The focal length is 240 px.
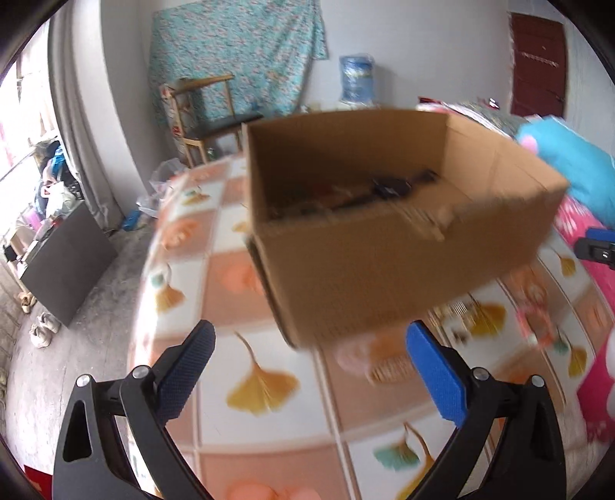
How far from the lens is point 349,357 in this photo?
0.155 metres

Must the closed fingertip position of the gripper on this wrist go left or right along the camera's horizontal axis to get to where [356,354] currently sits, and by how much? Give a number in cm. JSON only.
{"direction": "right", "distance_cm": 3.5}

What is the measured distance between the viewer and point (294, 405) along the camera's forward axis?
0.133 meters

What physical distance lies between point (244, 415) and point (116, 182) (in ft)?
5.509

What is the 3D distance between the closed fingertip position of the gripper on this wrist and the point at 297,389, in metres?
0.054

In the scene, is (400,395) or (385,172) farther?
(385,172)

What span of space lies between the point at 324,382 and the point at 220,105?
1.908 metres

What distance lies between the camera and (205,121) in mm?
1481

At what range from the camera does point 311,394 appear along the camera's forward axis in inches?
5.42

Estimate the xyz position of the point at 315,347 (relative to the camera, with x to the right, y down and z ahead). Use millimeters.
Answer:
(6, 64, 162)

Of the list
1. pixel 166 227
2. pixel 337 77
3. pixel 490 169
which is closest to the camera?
pixel 490 169

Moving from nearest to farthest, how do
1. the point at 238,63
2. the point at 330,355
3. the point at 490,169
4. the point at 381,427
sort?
the point at 381,427 → the point at 330,355 → the point at 490,169 → the point at 238,63

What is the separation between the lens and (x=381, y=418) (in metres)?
0.120

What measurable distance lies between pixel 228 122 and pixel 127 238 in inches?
35.38

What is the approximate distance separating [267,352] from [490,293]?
0.670ft

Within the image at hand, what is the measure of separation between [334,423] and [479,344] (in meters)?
0.125

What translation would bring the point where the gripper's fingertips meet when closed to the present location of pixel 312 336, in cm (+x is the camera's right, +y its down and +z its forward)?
(0.3, 1.6, 1.9)

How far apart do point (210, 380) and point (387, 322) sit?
138mm

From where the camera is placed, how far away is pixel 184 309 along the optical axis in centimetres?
19.3

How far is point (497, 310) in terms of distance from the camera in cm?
15.7

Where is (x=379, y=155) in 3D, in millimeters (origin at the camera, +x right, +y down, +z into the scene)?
(101, -144, 298)

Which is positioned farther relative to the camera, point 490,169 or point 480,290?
point 490,169

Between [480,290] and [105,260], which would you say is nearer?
[480,290]

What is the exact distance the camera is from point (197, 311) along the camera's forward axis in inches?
7.54

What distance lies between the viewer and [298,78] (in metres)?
1.391

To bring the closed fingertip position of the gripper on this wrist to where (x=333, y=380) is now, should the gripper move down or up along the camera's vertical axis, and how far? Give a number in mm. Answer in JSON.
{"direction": "down", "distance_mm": 47}

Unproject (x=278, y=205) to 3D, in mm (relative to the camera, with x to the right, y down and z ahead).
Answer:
(-37, -68, 290)
